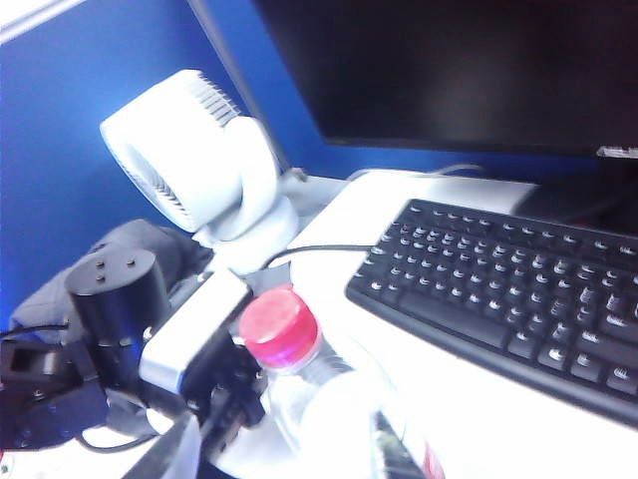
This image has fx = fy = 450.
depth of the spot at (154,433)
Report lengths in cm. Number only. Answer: 53.5
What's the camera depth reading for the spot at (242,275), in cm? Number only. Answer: 60.1
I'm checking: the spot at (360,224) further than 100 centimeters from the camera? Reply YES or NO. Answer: NO.
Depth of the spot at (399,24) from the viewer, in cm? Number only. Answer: 34.6
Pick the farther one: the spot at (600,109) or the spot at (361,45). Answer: spot at (361,45)
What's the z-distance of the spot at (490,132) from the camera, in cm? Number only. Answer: 36.4
